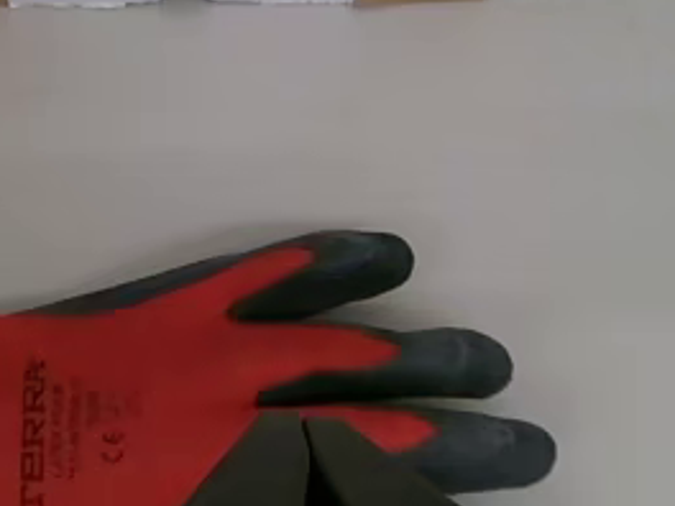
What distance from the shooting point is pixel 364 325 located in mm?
295

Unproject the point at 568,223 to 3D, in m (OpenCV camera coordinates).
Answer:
(0.076, -0.010, 0.342)

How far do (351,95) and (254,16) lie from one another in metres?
0.046

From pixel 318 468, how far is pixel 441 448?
0.194 meters

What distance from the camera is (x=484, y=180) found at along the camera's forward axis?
34.3cm

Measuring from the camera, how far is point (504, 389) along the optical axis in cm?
31.6

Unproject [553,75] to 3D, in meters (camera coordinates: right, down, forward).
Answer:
(0.075, -0.063, 0.363)

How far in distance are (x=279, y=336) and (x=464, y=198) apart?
3.48 inches

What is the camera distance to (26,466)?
26.1 centimetres

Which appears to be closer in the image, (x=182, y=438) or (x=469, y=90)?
(x=182, y=438)

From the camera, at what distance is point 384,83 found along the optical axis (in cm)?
35.1

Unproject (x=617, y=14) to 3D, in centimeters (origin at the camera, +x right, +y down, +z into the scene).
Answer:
(10.1, -8.7, 37.7)

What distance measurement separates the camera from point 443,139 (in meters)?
0.346

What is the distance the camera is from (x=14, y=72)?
32.9 centimetres

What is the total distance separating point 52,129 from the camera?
32.3 cm

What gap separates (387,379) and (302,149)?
0.090m

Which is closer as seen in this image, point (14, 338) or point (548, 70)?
point (14, 338)

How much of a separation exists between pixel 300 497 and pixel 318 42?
28.7 cm

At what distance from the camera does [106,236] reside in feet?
1.025

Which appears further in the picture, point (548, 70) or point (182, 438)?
point (548, 70)

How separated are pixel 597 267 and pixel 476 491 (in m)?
0.091
